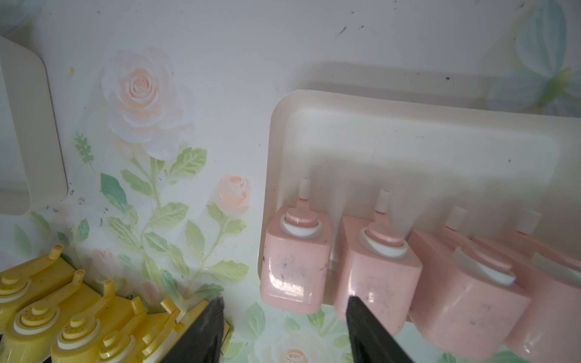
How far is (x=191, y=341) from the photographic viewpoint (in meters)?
0.07

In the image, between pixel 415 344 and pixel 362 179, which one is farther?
pixel 415 344

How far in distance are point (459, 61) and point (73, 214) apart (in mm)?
487

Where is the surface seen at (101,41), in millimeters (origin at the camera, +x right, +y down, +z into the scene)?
(-205, -154, 227)

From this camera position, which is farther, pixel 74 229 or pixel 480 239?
pixel 74 229

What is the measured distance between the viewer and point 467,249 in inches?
6.36

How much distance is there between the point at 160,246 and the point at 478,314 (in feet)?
1.10

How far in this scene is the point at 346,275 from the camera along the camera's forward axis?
15.8cm

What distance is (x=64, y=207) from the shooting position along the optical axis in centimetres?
28.5

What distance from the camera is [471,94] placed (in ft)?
0.61

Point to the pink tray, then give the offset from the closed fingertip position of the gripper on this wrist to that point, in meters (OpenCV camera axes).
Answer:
(424, 141), offset (0.136, -0.094, 0.104)

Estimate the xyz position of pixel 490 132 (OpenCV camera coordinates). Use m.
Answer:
(0.192, -0.049, 0.190)

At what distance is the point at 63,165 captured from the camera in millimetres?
268

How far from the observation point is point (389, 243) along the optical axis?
15.2 centimetres

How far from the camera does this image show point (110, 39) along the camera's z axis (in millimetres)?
226

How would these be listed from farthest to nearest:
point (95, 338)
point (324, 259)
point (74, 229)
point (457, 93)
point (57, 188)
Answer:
point (74, 229) → point (57, 188) → point (95, 338) → point (457, 93) → point (324, 259)

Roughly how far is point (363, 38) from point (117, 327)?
418 mm

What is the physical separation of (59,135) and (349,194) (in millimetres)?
369
